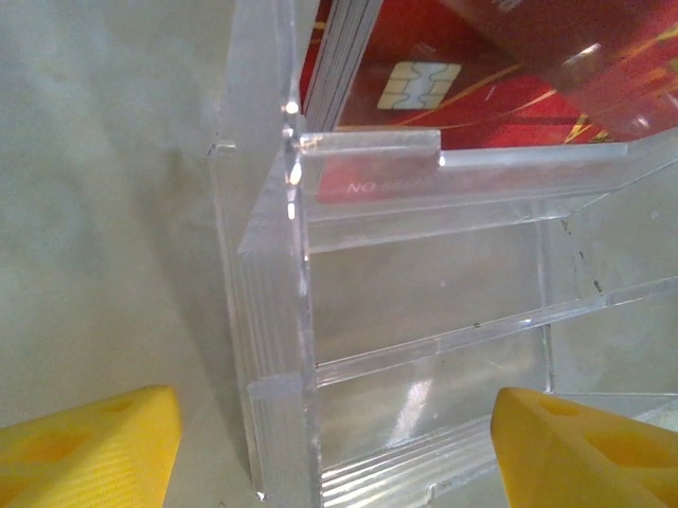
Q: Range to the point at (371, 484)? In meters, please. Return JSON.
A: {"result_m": 0.121}
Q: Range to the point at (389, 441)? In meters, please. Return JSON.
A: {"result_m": 0.123}
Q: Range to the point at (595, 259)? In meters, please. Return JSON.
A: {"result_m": 0.154}
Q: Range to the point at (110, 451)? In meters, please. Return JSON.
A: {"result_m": 0.067}
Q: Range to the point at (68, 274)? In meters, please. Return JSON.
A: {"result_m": 0.090}
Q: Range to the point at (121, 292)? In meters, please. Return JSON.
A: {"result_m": 0.095}
